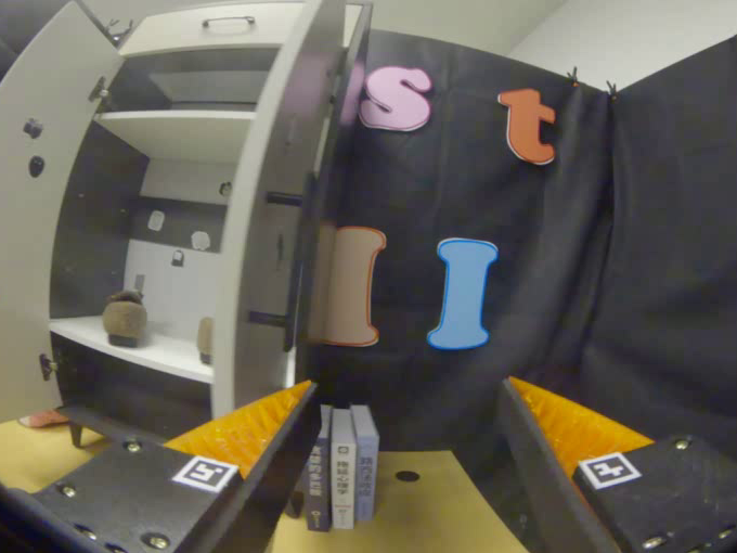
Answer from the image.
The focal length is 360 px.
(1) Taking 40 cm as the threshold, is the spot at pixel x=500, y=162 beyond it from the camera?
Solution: yes
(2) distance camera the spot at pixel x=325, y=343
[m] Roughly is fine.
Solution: Somewhere near 0.82 m.
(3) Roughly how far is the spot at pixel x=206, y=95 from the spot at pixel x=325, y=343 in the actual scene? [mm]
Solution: Estimated: 734 mm.
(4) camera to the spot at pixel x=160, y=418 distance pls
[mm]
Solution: That's 653 mm.
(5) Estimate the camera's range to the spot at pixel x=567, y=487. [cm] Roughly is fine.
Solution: The depth is 6 cm.
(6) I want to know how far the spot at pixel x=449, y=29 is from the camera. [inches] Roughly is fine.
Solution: Approximately 68 in.
